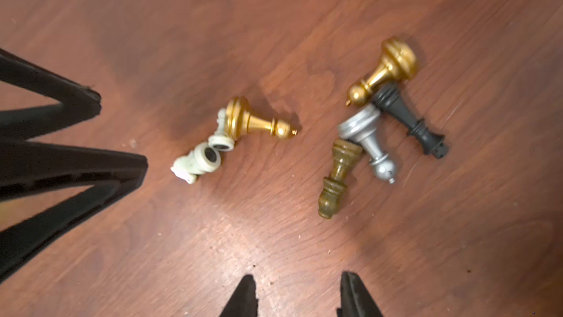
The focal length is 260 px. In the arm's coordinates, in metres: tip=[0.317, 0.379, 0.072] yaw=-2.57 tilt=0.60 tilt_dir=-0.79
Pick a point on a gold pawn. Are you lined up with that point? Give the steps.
Gold pawn: at (242, 122)
Spot straight below the gripper: (321, 247)
Offset right in the image ≈ -0.044 m
Offset up in the image ≈ 0.068 m
Image right, in the arm's axes = (cos(yaw), sin(yaw)) = (cos(-2.57), sin(-2.57)) = (-0.841, -0.541)
Image up, in the arm's axes = (-sin(yaw), cos(yaw)) = (0.541, -0.841)
Move = offset right × image right + offset up × image up = -0.044 × (-0.841, -0.541) + 0.068 × (0.541, -0.841) = (0.074, -0.033) m
New position = tip + move = (0.317, 0.379) + (0.074, -0.033) = (0.391, 0.346) m
Distance to move = √(0.074² + (-0.033)²) = 0.081 m
Lined up (within 0.02 m)? 0.081 ≥ 0.02, so no
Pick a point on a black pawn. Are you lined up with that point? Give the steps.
Black pawn: at (387, 99)
Spot straight below the gripper: (321, 247)
Offset right in the image ≈ 0.037 m
Offset up in the image ≈ 0.078 m
Image right, in the arm's axes = (cos(yaw), sin(yaw)) = (cos(-2.57), sin(-2.57)) = (-0.841, -0.541)
Image up, in the arm's axes = (-sin(yaw), cos(yaw)) = (0.541, -0.841)
Move = offset right × image right + offset up × image up = 0.037 × (-0.841, -0.541) + 0.078 × (0.541, -0.841) = (0.011, -0.086) m
New position = tip + move = (0.317, 0.379) + (0.011, -0.086) = (0.328, 0.293) m
Distance to move = √(0.011² + (-0.086)²) = 0.087 m
Lined up (within 0.02 m)? 0.087 ≥ 0.02, so no
